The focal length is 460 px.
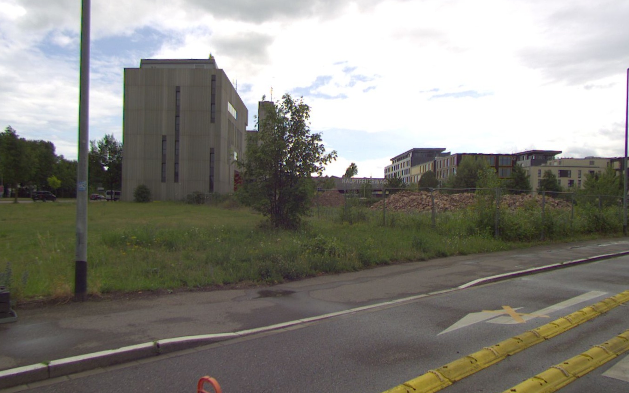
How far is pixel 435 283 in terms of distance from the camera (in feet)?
29.4

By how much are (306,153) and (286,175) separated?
1.25m

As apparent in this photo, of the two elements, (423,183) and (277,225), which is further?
(423,183)

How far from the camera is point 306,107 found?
18389mm

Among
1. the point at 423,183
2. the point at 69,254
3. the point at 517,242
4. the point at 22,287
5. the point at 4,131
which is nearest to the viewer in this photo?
the point at 22,287

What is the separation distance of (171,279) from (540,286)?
6.74 meters

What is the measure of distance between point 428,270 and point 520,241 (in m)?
8.19

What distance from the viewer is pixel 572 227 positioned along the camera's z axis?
20.7 metres

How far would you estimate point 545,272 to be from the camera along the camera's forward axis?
10664mm

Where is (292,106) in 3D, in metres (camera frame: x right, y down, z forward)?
(-0.89, -3.42, 18.35)

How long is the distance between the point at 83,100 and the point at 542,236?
17541 millimetres

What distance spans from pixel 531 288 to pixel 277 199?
10.6m

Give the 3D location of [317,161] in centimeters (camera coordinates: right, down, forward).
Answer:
(8, -133, 1840)

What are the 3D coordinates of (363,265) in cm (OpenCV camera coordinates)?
(107, 147, 1025)

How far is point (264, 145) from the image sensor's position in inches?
693

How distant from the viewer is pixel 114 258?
8.86 meters

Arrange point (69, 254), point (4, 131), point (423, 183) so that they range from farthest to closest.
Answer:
point (423, 183), point (4, 131), point (69, 254)

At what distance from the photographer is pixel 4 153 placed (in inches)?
2422

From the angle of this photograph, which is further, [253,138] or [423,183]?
[423,183]

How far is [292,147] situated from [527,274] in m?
9.63

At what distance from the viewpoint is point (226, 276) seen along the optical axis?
26.5 ft

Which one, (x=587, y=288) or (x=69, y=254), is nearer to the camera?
(x=587, y=288)

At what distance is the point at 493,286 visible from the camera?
8.72 metres
